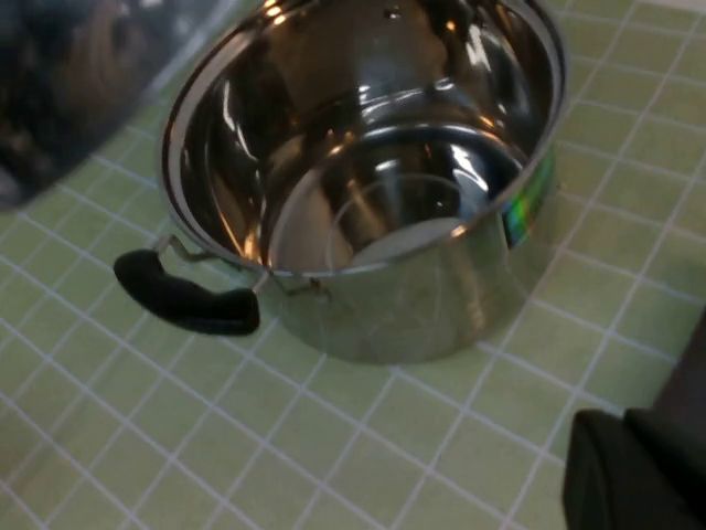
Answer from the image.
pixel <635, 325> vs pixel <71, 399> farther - pixel <71, 399>
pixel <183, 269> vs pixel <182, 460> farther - pixel <183, 269>
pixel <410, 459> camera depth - 0.39 meters
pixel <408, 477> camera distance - 0.38 meters
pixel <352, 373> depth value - 0.43 meters
